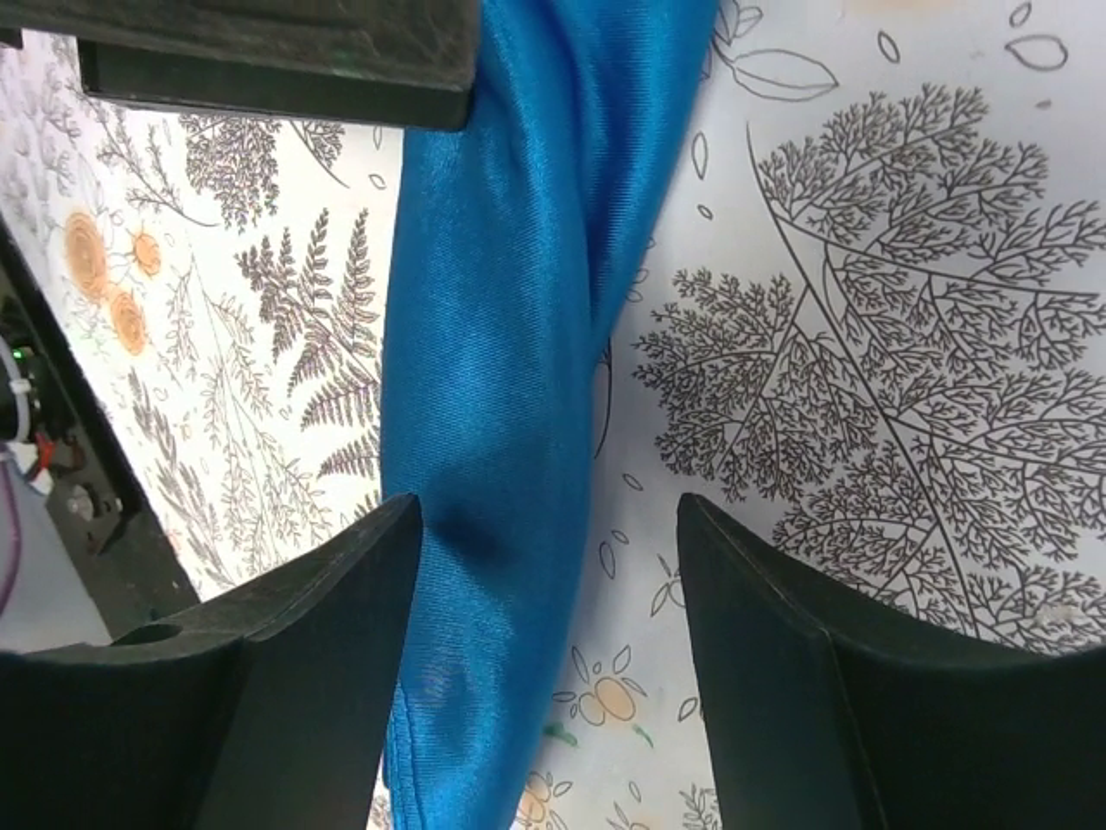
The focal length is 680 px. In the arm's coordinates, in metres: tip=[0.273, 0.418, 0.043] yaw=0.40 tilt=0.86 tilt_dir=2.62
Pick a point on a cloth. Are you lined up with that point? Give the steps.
Cloth: pixel (527, 208)
Spot straight below the gripper: (551, 507)
Gap right in the image: about -0.005 m
Gap up in the image: about 0.063 m
Image right, in the arm's axes = (cos(yaw), sin(yaw)) = (cos(0.40), sin(0.40)) = (0.921, 0.389)
Image up, in the arm's axes = (-sin(yaw), cos(yaw)) = (-0.389, 0.921)
Move = gap right * image right + gap up * image up = -0.005 * (0.921, 0.389) + 0.063 * (-0.389, 0.921) = (-0.029, 0.056) m
New position = tip + move = (0.273, 0.418) + (-0.029, 0.056) = (0.244, 0.474) m
Distance to move = sqrt((-0.029)^2 + 0.056^2) = 0.063 m
Lined up (within 0.02 m)? 0.063 >= 0.02, so no
